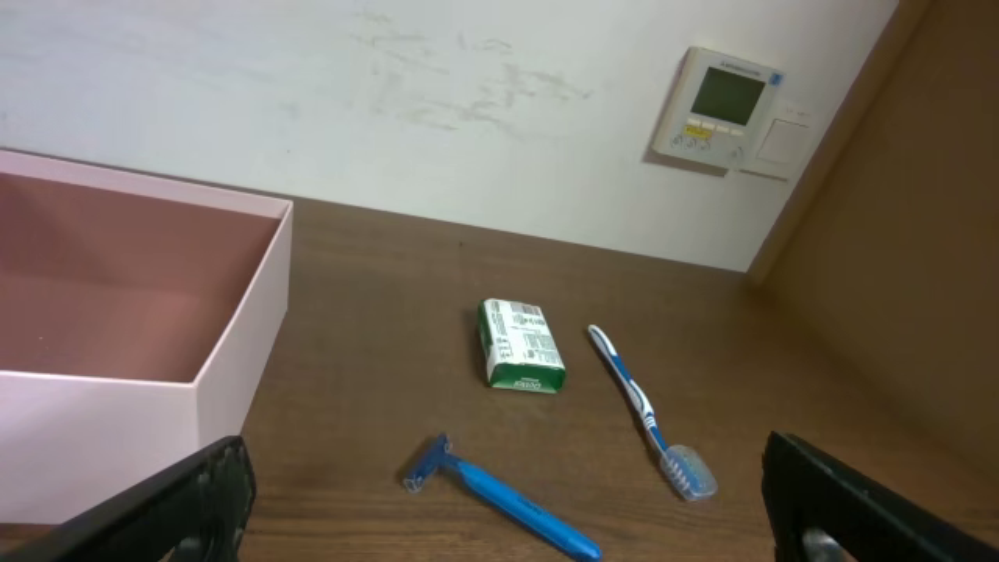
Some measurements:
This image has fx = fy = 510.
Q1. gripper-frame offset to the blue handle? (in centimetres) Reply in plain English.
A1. The hand-frame displacement from the fingertips to the blue handle is 0.7 centimeters left, 15.5 centimeters down and 14.1 centimeters forward.

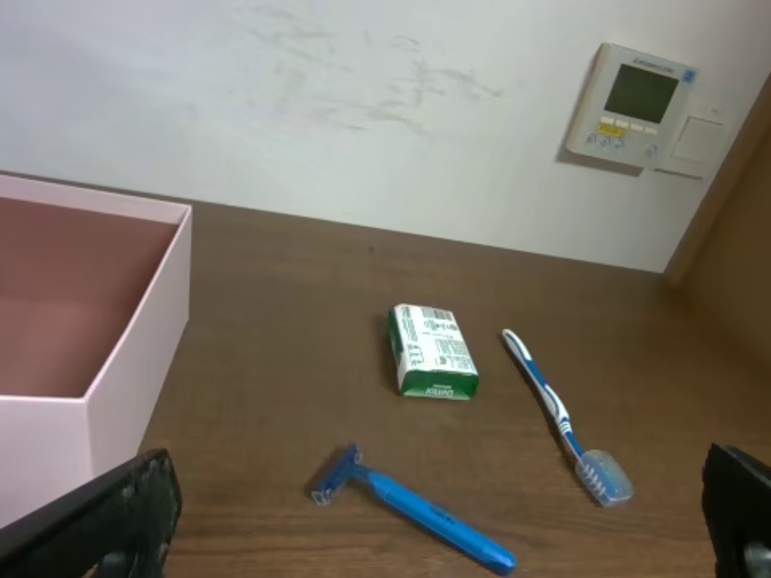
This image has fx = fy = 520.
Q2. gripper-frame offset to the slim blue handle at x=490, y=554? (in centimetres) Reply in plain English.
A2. The hand-frame displacement from the fingertips to the slim blue handle at x=490, y=554 is 3.3 centimeters right, 17.2 centimeters down and 12.0 centimeters forward.

